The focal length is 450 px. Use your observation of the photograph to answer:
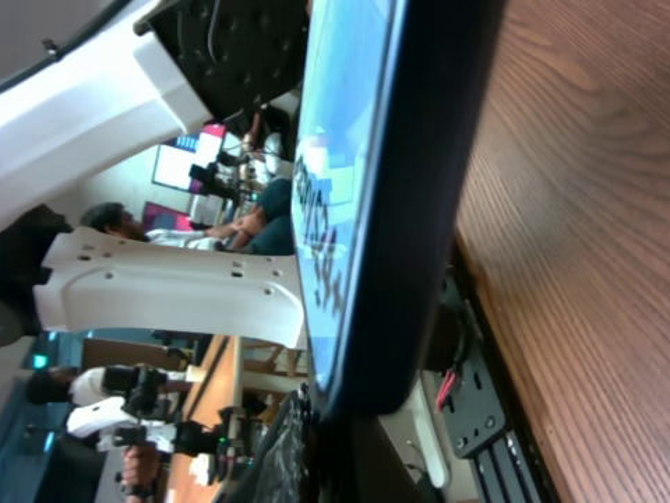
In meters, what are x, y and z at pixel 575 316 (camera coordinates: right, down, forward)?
(0.179, 0.048, 0.333)

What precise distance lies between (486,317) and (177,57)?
341 millimetres

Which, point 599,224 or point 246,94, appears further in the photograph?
point 599,224

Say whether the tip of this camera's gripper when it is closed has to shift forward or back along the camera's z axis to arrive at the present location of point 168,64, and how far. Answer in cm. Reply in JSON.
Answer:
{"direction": "forward", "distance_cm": 11.5}

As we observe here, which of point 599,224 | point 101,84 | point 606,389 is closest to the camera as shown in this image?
point 101,84

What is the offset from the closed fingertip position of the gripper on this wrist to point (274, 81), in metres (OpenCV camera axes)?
(-0.030, -0.117, 0.125)

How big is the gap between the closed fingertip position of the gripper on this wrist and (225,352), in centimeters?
193.3

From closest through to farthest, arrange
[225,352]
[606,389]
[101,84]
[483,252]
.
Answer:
1. [101,84]
2. [606,389]
3. [483,252]
4. [225,352]

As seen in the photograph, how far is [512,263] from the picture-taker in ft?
1.343

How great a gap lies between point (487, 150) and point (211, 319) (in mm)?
341

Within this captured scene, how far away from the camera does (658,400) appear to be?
10.41 inches

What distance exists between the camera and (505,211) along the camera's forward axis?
1.431ft

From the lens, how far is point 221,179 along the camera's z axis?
10.506 feet

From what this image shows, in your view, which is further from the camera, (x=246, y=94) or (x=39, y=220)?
(x=39, y=220)

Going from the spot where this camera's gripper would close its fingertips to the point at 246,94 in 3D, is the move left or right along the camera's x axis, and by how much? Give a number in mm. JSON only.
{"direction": "left", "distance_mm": 44}

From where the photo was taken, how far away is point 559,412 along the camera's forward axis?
0.325 meters

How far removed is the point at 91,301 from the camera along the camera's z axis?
319mm

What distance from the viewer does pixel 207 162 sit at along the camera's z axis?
138.13 inches

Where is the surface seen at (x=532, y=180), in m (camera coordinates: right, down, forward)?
(0.182, -0.065, 0.414)

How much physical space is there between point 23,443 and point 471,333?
5.223 metres

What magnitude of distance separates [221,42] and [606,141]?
11.76 inches

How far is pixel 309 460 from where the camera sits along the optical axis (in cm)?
6.9

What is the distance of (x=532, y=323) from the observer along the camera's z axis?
0.370 metres

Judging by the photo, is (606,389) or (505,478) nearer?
(606,389)

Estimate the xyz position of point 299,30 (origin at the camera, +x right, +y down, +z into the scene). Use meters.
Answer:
(-0.016, -0.101, 0.205)

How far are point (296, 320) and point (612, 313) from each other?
226mm

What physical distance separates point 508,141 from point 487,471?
0.311 metres
